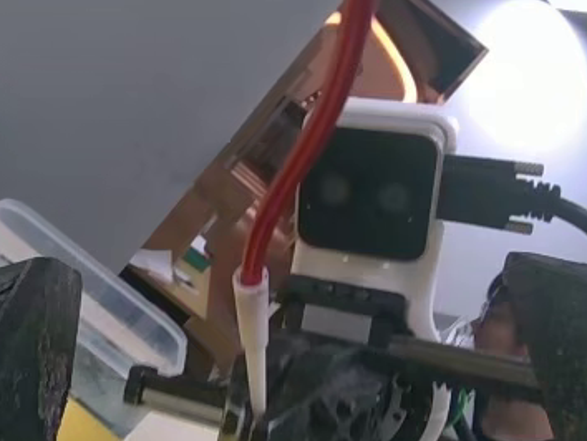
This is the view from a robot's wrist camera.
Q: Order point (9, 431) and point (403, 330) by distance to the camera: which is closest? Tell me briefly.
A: It's point (9, 431).
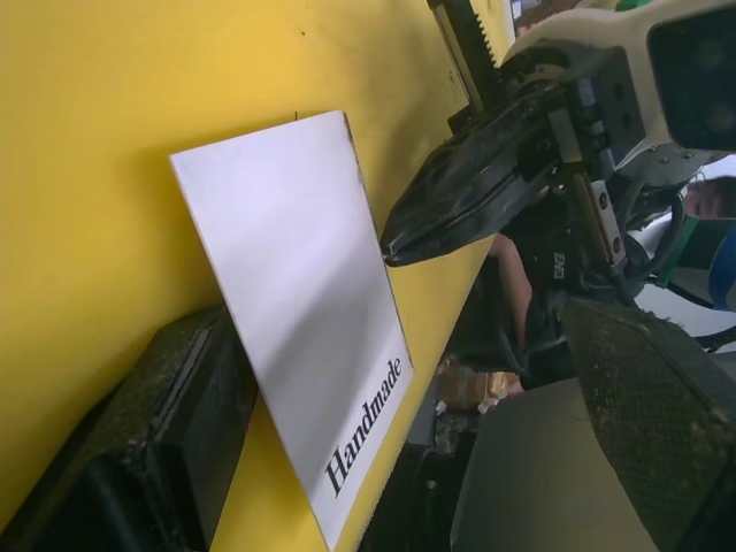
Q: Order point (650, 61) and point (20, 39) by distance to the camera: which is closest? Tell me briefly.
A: It's point (20, 39).
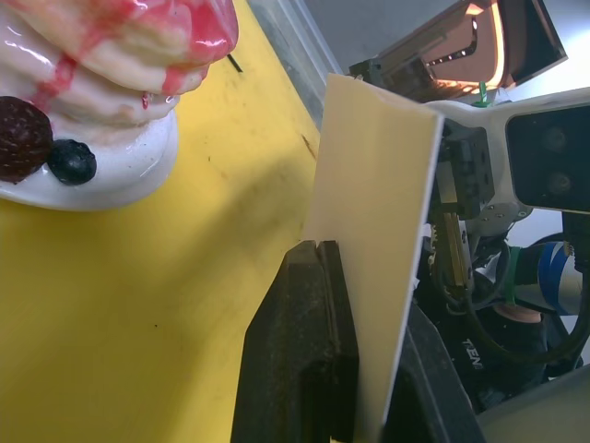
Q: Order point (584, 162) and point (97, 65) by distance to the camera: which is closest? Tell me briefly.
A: It's point (97, 65).
